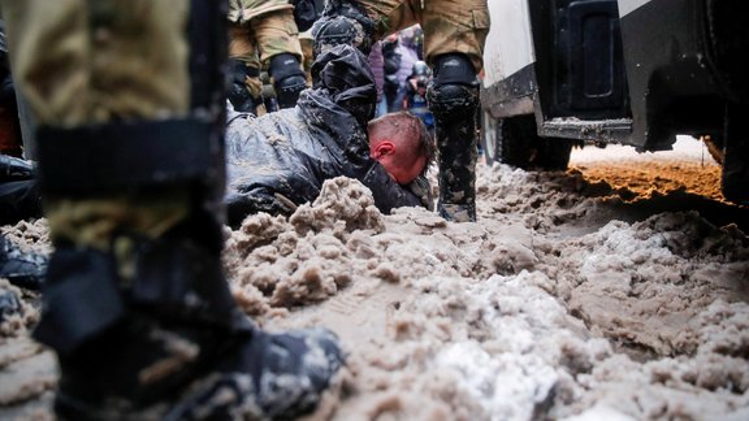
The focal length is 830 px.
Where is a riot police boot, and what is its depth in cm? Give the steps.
Position in the image: (455, 135)
Edge pixels: (453, 55), (458, 221)
Size in pixels = sqrt((458 - 453)^2 + (221 - 55)^2) = 166 px
True size ≈ 52.0 cm
Depth = focal length * true size / size in pixels = 830 * 52.0 / 166 = 260.0 cm
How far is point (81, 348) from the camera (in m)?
1.284
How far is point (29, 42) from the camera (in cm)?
127.8
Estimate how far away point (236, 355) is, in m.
1.367
